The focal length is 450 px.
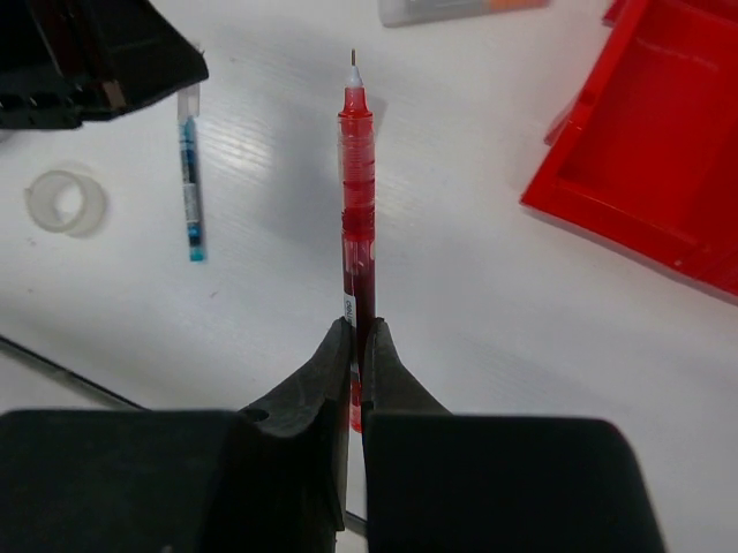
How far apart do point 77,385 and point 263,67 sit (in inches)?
11.59

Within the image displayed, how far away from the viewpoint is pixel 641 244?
282mm

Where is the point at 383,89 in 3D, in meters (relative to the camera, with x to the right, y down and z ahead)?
(0.003, -0.134, 0.328)

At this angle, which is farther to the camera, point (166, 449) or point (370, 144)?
point (370, 144)

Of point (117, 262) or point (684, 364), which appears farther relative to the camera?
point (117, 262)

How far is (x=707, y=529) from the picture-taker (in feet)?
1.028

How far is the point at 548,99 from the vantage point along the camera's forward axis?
31.5 centimetres

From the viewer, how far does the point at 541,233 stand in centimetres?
31.9

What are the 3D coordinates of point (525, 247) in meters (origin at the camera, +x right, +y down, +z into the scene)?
(0.104, -0.019, 0.321)

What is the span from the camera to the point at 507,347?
0.325 metres

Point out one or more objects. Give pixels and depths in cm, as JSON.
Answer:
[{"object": "red pen", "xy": [356, 184], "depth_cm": 12.2}]

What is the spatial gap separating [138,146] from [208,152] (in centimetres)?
5.8

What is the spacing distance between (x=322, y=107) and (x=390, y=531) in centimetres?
33.8

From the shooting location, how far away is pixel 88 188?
1.164 ft

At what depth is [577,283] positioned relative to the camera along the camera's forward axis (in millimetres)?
317

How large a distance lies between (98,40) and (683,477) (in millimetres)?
419

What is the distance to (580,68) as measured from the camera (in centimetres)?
31.1

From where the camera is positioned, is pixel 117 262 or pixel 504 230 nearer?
pixel 504 230
